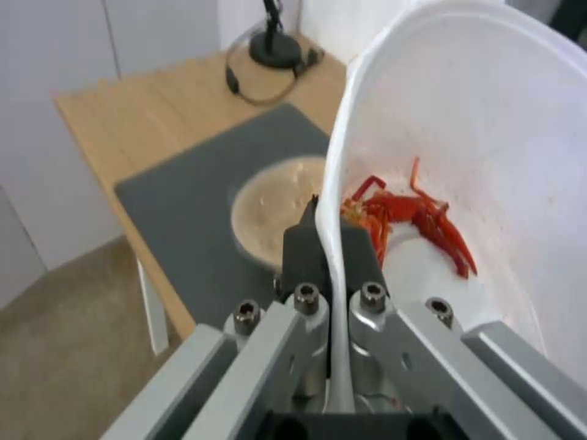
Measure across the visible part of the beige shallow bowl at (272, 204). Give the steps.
Real size ≈ 15.5 cm
Endpoints: (248, 253), (296, 157)
Apparent size = √((296 - 248)² + (253 - 157)²) = 107 px
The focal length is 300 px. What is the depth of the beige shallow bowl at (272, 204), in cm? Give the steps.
Distance = focal length × real size / apparent size = 300 × 15.5 / 107 = 43.5 cm
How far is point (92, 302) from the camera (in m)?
1.078
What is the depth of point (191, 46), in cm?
116.3
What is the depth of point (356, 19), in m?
0.800
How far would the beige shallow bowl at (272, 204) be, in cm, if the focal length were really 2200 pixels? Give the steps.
Distance = focal length × real size / apparent size = 2200 × 15.5 / 107 = 318.7 cm
